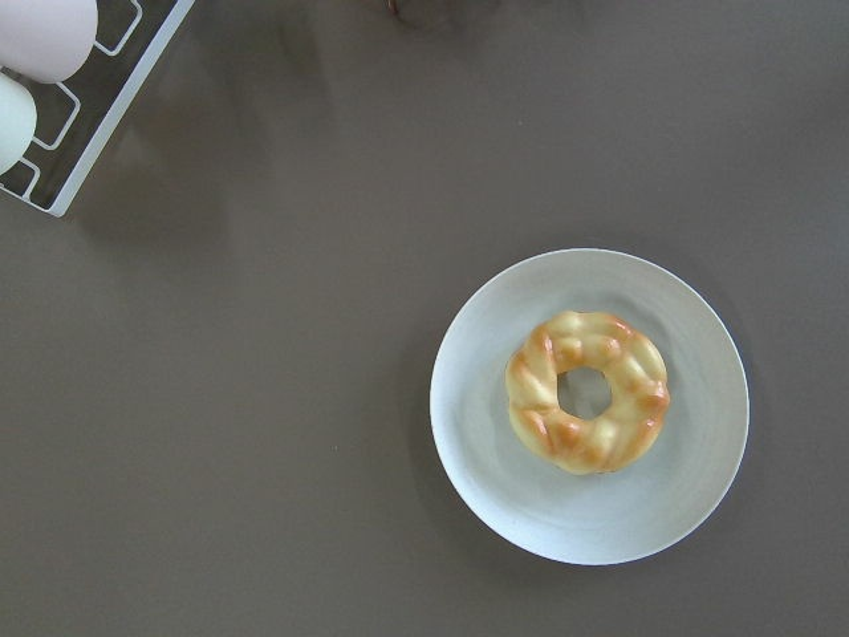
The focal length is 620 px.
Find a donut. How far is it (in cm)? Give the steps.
Location: (576, 339)
Edge pixels: (520, 346), (654, 439)
Span in the image = sqrt((654 - 520)^2 + (439 - 346)^2) = 163 px
Real span ≈ 10.1 cm
Distance from the camera = focal length * real span / span in the image = 620 * 10.1 / 163 = 38.4 cm
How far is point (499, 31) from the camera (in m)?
0.464
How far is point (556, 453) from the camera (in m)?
0.388
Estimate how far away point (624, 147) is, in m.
0.444
